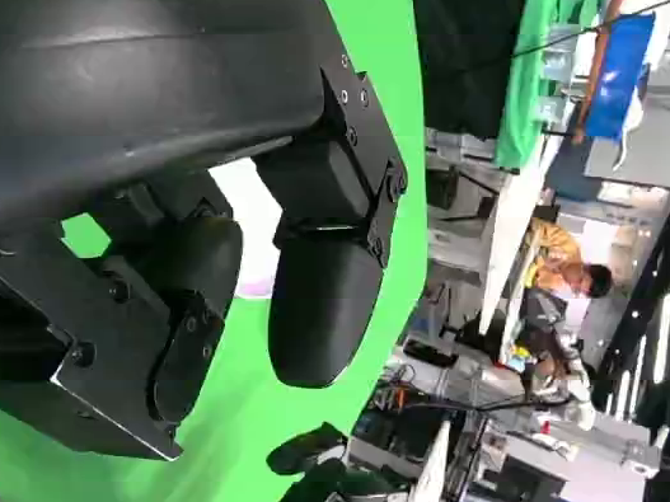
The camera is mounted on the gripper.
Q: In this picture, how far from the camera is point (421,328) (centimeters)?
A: Close to 314.7 centimeters.
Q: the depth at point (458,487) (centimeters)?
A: It's 283.5 centimeters away.
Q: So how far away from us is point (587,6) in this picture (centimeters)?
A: Estimated at 108.4 centimeters.
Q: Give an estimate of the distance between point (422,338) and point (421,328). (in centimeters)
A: Close to 7.9 centimeters.
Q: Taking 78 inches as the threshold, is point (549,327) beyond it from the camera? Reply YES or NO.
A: YES
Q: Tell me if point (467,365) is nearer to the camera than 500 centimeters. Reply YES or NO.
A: YES
